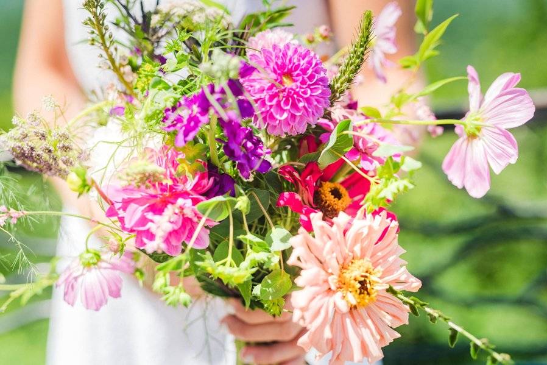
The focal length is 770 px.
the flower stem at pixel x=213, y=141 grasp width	0.2 inches
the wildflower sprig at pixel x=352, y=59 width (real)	0.5 inches
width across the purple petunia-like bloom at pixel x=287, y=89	2.3 inches
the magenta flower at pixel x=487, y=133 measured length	3.3 inches
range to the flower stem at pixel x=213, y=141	20.2 inches
